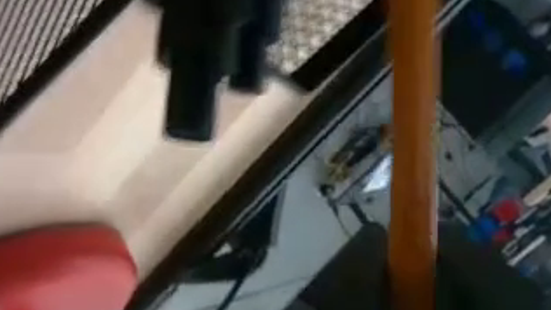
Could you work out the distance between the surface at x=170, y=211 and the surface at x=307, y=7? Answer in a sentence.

Between the surface at x=170, y=211 and the surface at x=307, y=7, the distance is 6.5 inches.

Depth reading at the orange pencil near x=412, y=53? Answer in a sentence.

From where the picture was taken, the orange pencil near x=412, y=53 is about 3.2 inches away.

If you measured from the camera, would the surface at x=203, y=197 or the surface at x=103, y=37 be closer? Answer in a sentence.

When the surface at x=203, y=197 and the surface at x=103, y=37 are compared by distance to the camera, the closer is the surface at x=103, y=37.

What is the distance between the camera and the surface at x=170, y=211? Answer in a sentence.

From the viewpoint of this photo, the surface at x=170, y=211 is 14.8 inches away.

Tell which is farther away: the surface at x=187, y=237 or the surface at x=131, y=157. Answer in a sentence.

Of the surface at x=187, y=237 and the surface at x=131, y=157, the more remote from the camera is the surface at x=187, y=237.

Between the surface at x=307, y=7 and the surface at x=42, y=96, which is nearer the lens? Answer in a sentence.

Of the two, the surface at x=42, y=96 and the surface at x=307, y=7, the one nearest the camera is the surface at x=42, y=96.

